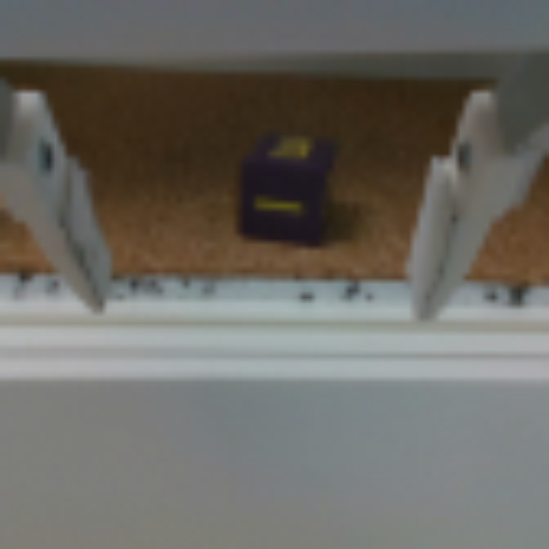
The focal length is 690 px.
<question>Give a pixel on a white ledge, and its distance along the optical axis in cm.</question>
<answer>277,330, 25cm</answer>
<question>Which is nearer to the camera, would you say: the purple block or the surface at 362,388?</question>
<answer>The surface at 362,388.</answer>
